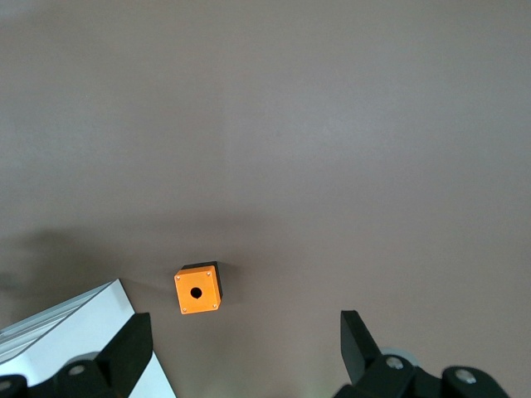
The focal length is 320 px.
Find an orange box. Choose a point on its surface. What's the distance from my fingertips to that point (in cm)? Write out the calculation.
Where the fingertips would meet: at (246, 317), depth: about 16.4 cm
Orange box: at (197, 283), depth: about 60.6 cm
Ahead = object depth - fingertip depth = 60.6 - 16.4 = 44.2 cm
Right of the fingertips: about -12.1 cm
Down from the fingertips: about 9.8 cm
Distance = sqrt(ahead^2 + right^2 + down^2) = sqrt(44.2^2 + (-12.1)^2 + 9.8^2) = 46.9 cm
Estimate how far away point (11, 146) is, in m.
0.649
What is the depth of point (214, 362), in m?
0.693
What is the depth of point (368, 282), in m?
0.661
